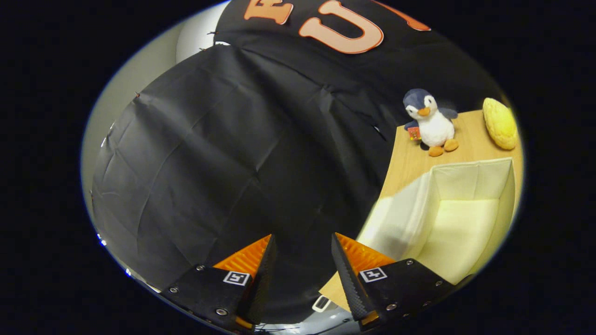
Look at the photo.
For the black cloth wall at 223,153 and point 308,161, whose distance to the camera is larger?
Point 308,161

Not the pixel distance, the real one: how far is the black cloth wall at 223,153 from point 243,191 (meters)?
Around 0.209 m

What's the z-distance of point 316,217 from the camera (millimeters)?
Around 763 mm

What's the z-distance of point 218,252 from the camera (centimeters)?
Around 55.2 cm

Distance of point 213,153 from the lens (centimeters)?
Around 57.5 cm

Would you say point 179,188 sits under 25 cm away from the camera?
Nope

